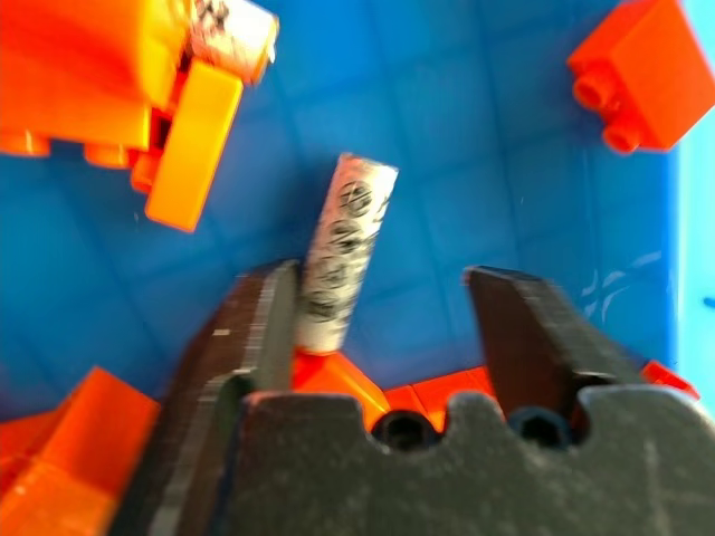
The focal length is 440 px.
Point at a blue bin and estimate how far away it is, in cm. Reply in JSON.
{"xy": [445, 89], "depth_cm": 10.7}
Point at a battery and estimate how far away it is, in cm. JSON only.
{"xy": [363, 183], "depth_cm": 9.6}
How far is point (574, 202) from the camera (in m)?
0.126
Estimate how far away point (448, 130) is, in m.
0.110
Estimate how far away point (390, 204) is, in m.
0.113
